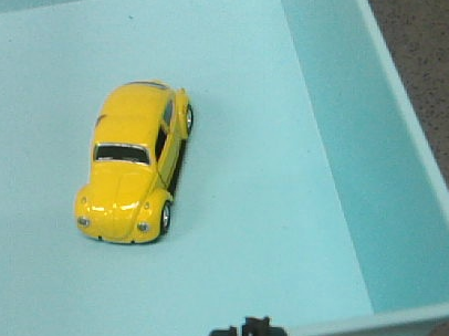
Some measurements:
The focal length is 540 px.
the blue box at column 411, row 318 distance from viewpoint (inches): 6.1
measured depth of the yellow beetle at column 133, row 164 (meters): 0.279
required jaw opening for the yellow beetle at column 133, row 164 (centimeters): 4.6
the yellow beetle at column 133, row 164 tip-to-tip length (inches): 3.6
